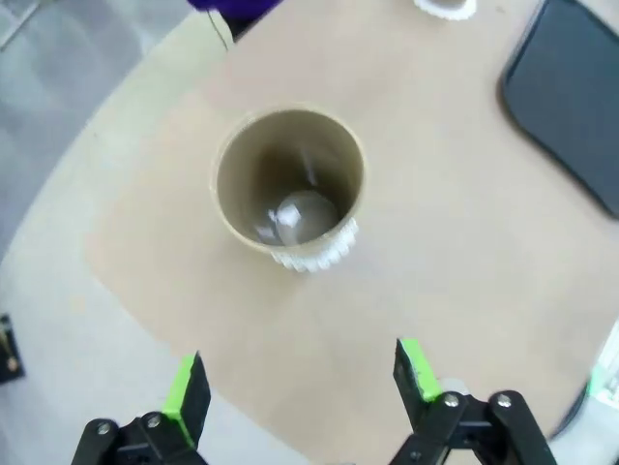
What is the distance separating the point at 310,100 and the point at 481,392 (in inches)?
14.44

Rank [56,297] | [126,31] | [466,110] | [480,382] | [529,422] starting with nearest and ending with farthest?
1. [529,422]
2. [480,382]
3. [466,110]
4. [56,297]
5. [126,31]

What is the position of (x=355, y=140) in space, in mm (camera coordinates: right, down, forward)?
(29, -54, 186)

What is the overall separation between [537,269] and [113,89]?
5.786ft

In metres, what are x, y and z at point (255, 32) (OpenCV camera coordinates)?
(-0.060, -0.266, 0.395)

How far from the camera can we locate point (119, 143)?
1.350m

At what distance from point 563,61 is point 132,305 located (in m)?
0.655

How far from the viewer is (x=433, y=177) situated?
1.143ft

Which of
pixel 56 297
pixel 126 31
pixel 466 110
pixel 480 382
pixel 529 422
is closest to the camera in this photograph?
pixel 529 422

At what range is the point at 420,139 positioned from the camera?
0.356 metres

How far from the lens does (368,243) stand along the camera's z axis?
1.117 ft

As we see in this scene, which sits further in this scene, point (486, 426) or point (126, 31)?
point (126, 31)

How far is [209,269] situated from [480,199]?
294 mm

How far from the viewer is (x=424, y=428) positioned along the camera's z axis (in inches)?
3.35

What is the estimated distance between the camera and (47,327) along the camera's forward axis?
1.226 metres

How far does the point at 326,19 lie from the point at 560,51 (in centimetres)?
35.4

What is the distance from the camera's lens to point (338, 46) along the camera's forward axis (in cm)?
38.3

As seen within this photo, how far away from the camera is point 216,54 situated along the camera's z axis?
1.413 meters

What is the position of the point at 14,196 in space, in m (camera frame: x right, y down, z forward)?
(-1.448, -0.221, 1.333)

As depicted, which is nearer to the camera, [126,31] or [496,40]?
[496,40]

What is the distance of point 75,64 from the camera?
142.8 cm

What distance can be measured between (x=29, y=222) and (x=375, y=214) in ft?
5.505
